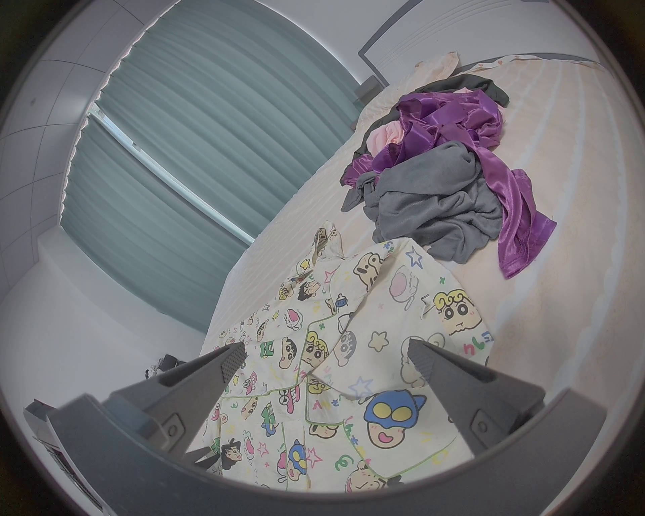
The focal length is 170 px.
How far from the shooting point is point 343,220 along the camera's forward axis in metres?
0.386

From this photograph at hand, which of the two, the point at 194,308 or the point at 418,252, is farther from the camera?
the point at 194,308

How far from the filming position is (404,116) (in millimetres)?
261

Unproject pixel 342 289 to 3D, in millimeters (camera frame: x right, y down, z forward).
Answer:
(27, 39, 221)

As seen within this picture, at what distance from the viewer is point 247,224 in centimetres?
153.1

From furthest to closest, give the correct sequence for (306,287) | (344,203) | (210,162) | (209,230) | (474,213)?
(209,230) → (210,162) → (344,203) → (306,287) → (474,213)

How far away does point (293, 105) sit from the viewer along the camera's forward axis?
1153 mm

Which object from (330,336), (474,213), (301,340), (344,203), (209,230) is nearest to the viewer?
(474,213)

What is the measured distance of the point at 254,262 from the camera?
824mm

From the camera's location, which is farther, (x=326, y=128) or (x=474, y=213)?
(x=326, y=128)

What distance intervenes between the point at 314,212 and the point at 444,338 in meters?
0.532

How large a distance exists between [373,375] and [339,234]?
26.8 centimetres

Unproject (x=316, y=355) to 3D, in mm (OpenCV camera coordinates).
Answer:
(-6, 124, 204)

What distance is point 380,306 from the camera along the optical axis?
188 mm

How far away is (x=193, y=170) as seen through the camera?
1.181 m

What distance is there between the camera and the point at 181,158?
43.29 inches

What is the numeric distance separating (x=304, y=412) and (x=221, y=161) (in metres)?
1.673

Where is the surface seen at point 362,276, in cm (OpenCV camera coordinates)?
(4.8, 2.1, 20.1)

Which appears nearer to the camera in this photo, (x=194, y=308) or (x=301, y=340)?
(x=301, y=340)

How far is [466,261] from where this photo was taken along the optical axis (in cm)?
14.7

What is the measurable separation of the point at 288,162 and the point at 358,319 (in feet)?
4.966

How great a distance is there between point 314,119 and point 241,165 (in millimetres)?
742

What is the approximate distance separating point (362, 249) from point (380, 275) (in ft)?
0.274
